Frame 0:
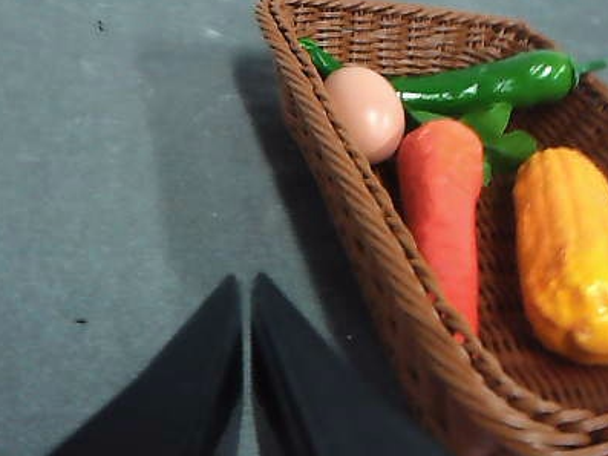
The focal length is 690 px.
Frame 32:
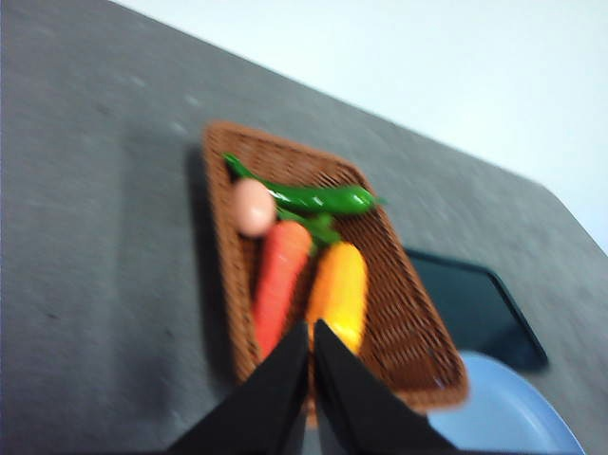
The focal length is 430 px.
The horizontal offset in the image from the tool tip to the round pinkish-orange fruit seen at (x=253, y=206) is 0.053 meters to the left.
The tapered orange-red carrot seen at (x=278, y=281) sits 0.226 meters from the gripper's fingertips.
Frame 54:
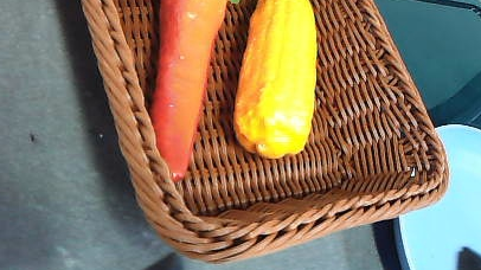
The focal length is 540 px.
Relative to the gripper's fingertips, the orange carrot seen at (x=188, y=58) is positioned 0.074 meters to the left, 0.007 meters up and 0.187 meters forward.
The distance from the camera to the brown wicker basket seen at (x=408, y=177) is 0.333 meters.
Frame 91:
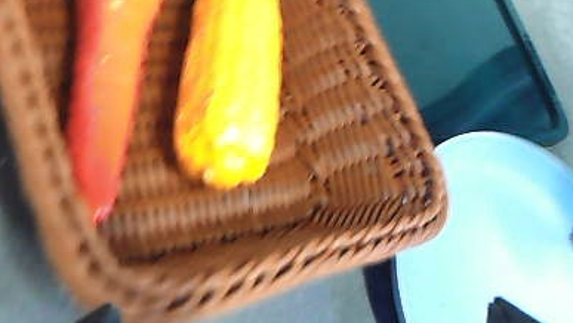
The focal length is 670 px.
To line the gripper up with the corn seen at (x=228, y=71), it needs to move 0.036 meters to the left.
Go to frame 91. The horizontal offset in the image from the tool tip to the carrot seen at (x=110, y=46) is 0.085 meters to the left.
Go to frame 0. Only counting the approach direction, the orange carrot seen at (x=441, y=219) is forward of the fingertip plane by 0.161 meters.
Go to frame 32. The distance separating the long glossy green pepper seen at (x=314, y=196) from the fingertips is 0.338 meters.
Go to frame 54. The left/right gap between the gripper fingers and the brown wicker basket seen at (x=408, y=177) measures 0.052 meters to the right.
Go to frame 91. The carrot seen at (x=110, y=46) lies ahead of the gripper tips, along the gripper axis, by 0.184 meters.
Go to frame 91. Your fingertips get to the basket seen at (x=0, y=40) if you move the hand 0.108 meters to the left, 0.026 meters up and 0.132 meters forward.
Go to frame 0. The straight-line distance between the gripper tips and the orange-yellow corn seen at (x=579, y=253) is 0.198 meters.
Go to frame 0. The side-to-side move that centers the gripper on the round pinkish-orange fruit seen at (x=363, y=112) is 0.058 meters to the right.
